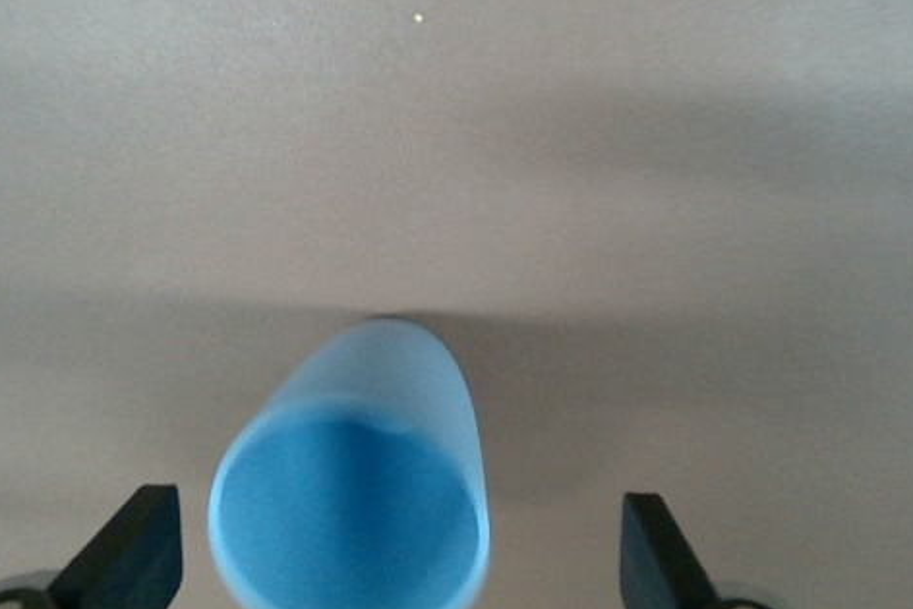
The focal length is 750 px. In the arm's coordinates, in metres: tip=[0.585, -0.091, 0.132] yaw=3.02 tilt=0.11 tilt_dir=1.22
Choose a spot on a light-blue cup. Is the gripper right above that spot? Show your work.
Light-blue cup: at (351, 513)
Where the gripper would land: (419, 418)
Offset right in the picture ≈ -0.028 m
Offset up in the picture ≈ -0.050 m
Picture right, in the arm's axes = (cos(yaw), sin(yaw)) = (cos(3.02), sin(3.02)) = (-0.993, 0.121)
Picture up, in the arm's axes = (-sin(yaw), cos(yaw)) = (-0.121, -0.993)
Move = offset right × picture right + offset up × picture up = -0.028 × (-0.993, 0.121) + (-0.050) × (-0.121, -0.993) = (0.034, 0.046) m
Target = tip + move = (0.585, -0.091) + (0.034, 0.046) = (0.619, -0.045) m
Distance to move = √(0.034² + 0.046²) = 0.057 m
Lined up (within 0.02 m)? 0.057 ≥ 0.02, so no
